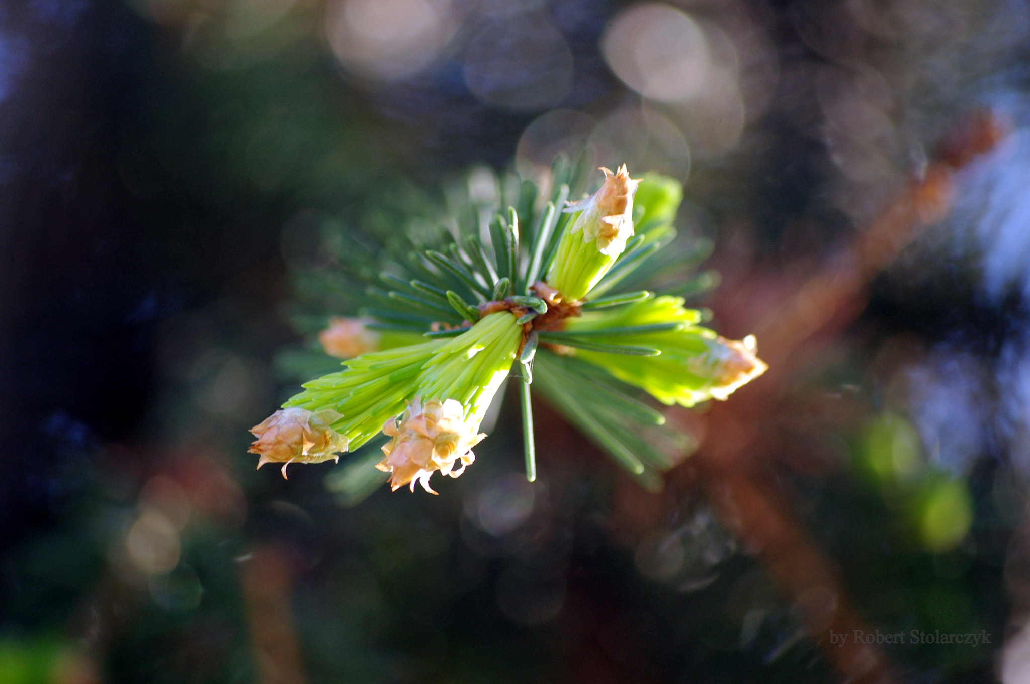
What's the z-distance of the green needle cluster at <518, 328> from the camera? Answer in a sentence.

In this image, the depth of the green needle cluster at <518, 328> is roughly 6cm.

